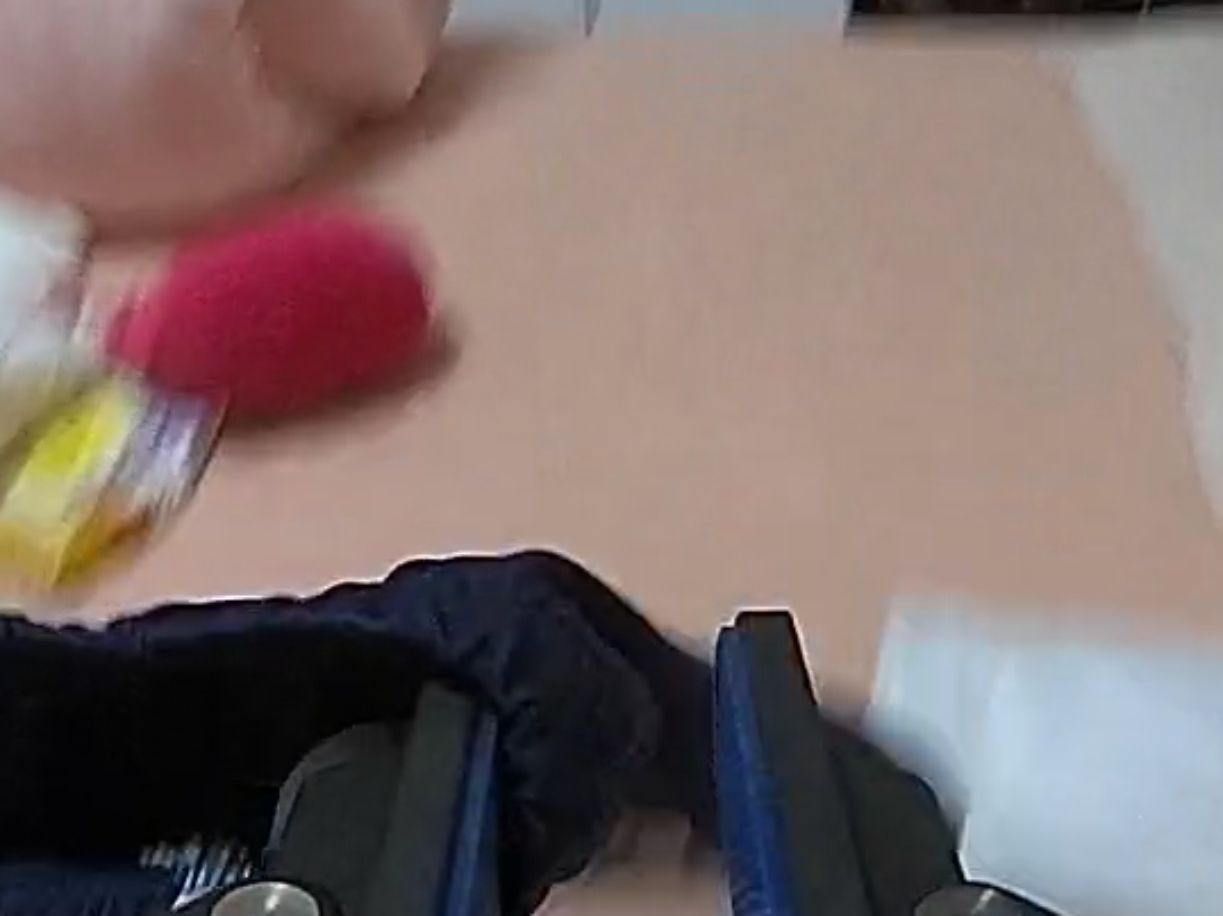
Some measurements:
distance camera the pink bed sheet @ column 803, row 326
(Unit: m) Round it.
Roughly 0.89 m from the viewpoint.
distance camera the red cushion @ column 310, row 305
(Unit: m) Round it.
Roughly 0.78 m from the viewpoint.
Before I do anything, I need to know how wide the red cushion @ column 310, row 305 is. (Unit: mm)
It's about 111 mm across.
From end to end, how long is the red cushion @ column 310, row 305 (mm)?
I'd say 186 mm.
